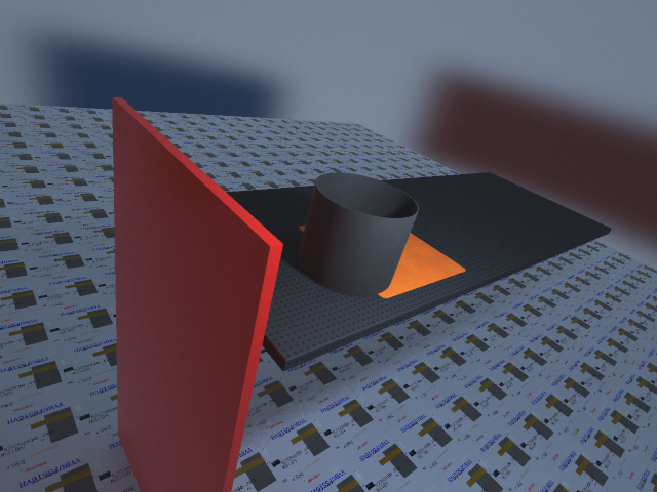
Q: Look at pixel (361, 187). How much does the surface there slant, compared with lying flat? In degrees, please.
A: 90
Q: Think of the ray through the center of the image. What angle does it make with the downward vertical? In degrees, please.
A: 62
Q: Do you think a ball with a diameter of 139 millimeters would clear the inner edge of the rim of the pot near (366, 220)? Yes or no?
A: yes
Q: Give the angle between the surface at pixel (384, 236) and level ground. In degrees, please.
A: 90
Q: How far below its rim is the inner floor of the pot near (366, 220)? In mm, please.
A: 188
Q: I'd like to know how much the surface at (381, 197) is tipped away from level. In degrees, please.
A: 90
